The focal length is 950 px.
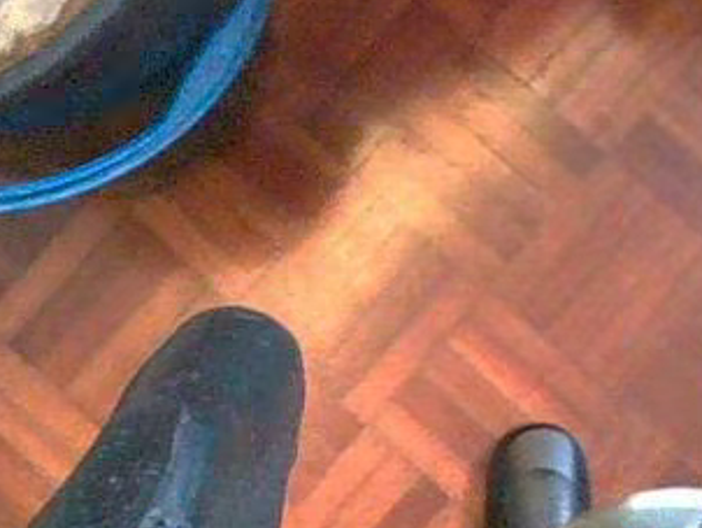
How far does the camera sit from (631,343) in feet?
2.06

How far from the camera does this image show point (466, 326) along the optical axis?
0.64m

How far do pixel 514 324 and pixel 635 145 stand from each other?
15.3cm

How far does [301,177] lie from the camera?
0.67 metres

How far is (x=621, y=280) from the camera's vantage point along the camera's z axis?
635mm

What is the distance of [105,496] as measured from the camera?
6.7cm

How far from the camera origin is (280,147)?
2.197 feet

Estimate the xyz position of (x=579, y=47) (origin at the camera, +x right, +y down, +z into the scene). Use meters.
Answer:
(0.161, -0.152, 0.657)

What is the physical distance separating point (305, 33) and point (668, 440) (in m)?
0.38

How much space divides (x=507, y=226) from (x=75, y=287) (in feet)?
0.98

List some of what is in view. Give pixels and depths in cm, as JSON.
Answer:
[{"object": "bin", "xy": [77, 56], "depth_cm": 41.3}]

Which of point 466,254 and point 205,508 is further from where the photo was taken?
point 466,254

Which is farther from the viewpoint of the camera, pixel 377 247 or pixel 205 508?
pixel 377 247

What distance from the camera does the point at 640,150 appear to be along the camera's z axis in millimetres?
644

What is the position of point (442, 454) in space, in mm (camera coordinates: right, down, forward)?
(61, 128, 625)

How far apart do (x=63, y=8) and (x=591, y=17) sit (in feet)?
1.14

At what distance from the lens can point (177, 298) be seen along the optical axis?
0.66 meters
